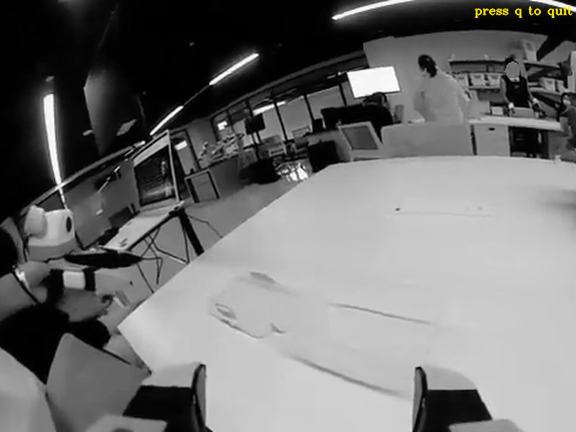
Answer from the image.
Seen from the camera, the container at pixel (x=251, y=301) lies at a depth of 16.8 inches.
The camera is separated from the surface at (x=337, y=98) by 196.6 inches.
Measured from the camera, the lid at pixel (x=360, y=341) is 11.0 inches away.
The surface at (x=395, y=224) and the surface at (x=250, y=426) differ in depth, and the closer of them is the surface at (x=250, y=426).
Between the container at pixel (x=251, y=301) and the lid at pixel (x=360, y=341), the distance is 8.4 inches.
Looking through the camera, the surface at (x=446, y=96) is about 68.3 inches away.
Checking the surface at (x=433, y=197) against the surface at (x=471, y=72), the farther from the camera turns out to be the surface at (x=471, y=72).
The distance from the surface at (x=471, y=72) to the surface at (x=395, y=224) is 185.1 inches.
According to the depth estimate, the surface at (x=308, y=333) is 12.6 inches from the camera.
